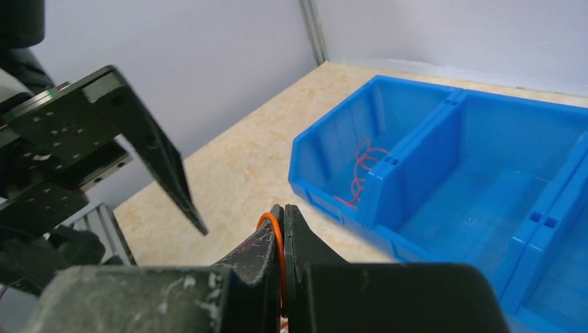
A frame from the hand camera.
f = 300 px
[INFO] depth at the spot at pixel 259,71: 84 centimeters
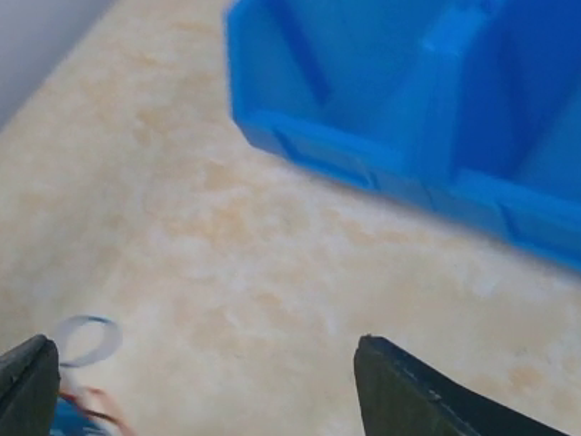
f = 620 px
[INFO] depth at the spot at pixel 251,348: 38 centimeters
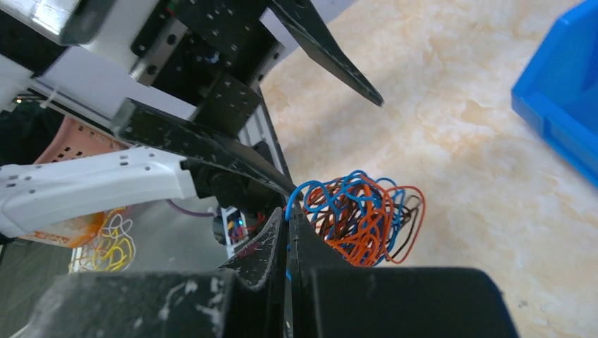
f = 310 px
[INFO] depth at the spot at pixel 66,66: 53 centimeters
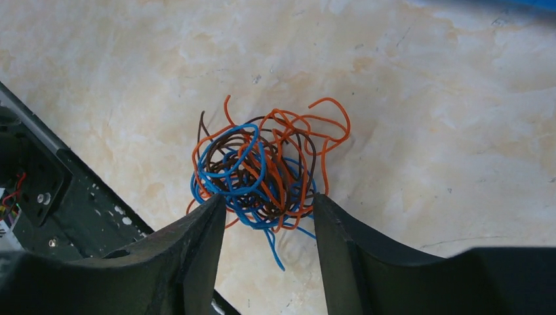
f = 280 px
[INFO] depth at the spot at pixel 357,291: 7 centimeters
